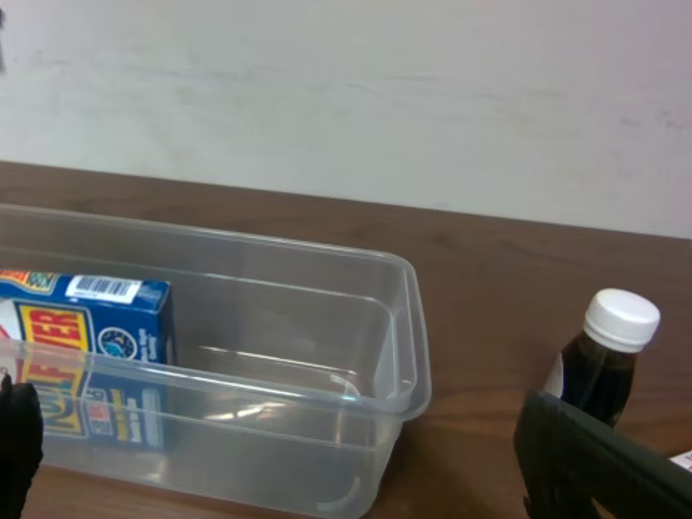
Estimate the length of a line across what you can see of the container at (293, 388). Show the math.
Actual size: about 15.3 cm
Edges: (158, 486), (194, 228)
Apparent size = sqrt((194 - 158)^2 + (486 - 228)^2) = 260 px
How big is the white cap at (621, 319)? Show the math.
Actual size: about 3.1 cm
Edges: (607, 347), (634, 295)
Apparent size = sqrt((634 - 607)^2 + (347 - 295)^2) = 59 px
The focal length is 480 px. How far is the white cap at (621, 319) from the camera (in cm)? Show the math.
Depth = focal length * actual size / apparent size = 480 * 3.1 / 59 = 25.2 cm
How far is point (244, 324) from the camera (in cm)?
34.3
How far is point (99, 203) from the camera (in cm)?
57.0
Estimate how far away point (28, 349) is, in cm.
21.4
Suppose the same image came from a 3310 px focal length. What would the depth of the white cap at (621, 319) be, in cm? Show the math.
Depth = focal length * actual size / apparent size = 3310 * 3.1 / 59 = 173.9 cm
